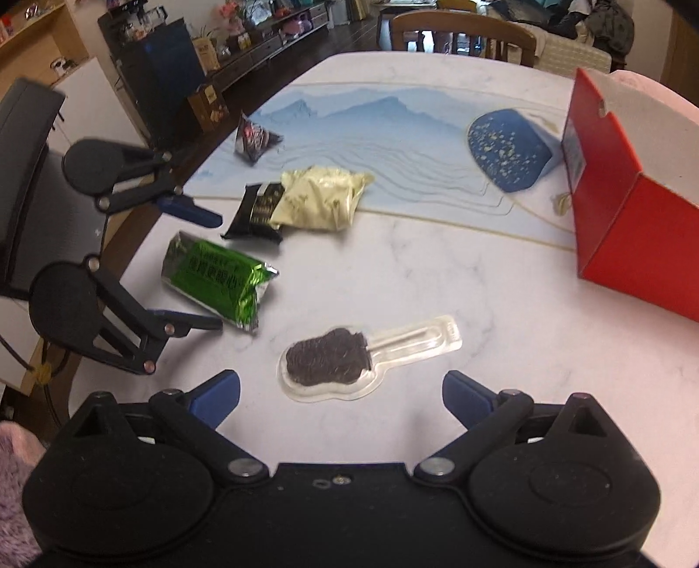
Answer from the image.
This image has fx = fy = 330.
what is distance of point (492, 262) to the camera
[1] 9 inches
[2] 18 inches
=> 1
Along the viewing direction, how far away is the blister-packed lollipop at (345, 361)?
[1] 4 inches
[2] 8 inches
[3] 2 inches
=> 2
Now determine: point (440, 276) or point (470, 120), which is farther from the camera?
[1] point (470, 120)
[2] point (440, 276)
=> 1
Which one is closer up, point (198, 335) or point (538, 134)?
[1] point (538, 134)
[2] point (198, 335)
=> 2
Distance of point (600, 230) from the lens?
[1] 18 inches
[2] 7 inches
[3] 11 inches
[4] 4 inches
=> 2
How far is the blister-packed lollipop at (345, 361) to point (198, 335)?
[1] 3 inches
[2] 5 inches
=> 2
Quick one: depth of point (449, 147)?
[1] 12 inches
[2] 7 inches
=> 1
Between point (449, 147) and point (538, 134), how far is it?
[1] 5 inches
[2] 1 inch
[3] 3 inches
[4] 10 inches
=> 1
